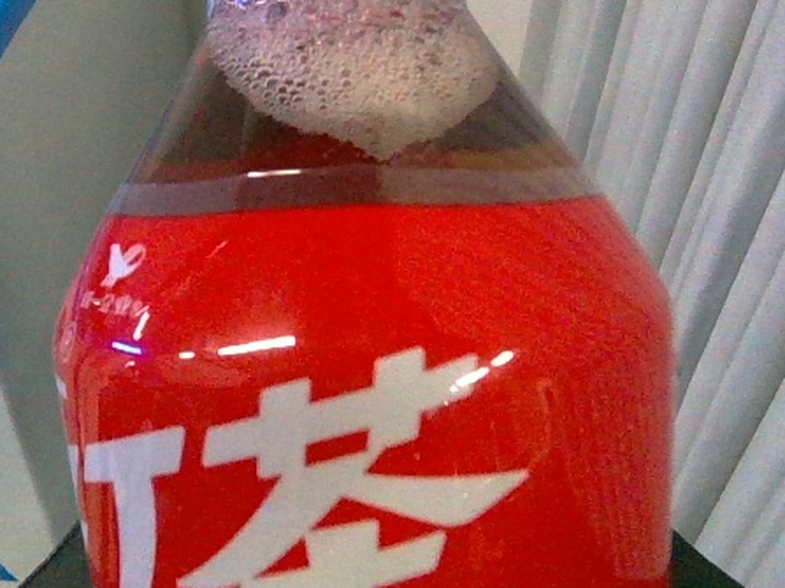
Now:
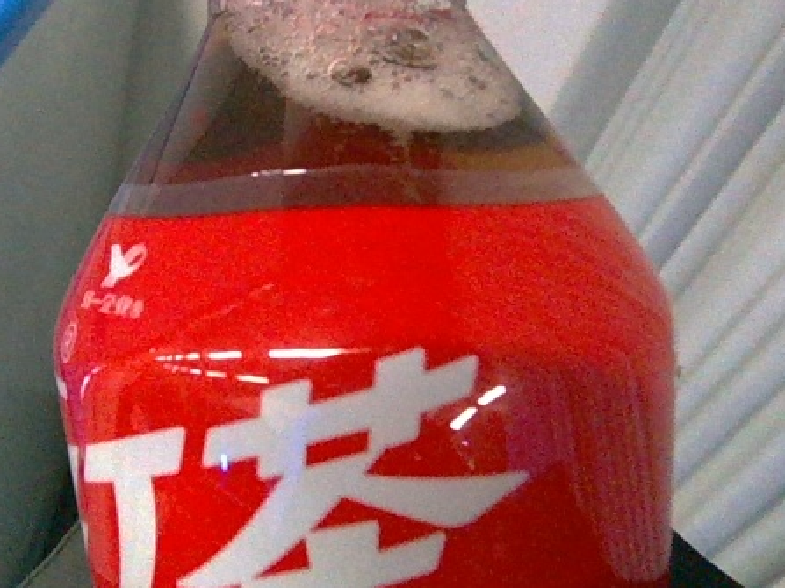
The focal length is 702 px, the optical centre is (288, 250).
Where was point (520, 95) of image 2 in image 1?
on the gripper
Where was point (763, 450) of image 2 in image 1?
[701, 52]
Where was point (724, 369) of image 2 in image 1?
[672, 19]
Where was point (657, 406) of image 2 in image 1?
on the gripper
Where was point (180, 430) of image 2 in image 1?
moved
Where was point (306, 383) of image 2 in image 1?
moved
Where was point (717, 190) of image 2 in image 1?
out of view
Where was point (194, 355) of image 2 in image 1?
moved
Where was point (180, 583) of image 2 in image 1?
moved
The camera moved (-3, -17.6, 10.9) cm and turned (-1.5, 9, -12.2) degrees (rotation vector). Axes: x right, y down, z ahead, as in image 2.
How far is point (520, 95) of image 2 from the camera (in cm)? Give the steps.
In image 1: it moves with the camera, so can't triangulate
Depth by eye ≈ 8.1 cm
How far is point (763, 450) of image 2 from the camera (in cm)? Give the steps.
In image 1: (701, 52)
Lens distortion: small
Corrected for the turn = (701, 52) rotated by (1.5, -9, 12.2) degrees = (598, 123)
Shift in y = 123 - 450 = -327 px
Pixels from centre = 123 - 250 = -127 px
Depth = (focal length × move down - pixels from centre × move ahead) / shift = (702 × (-17.6) - (-127) × 10.9) / (-327) = (-12355.2 - (-1384.3)) / (-327) = -10970.9 / (-327) = 33.6 cm
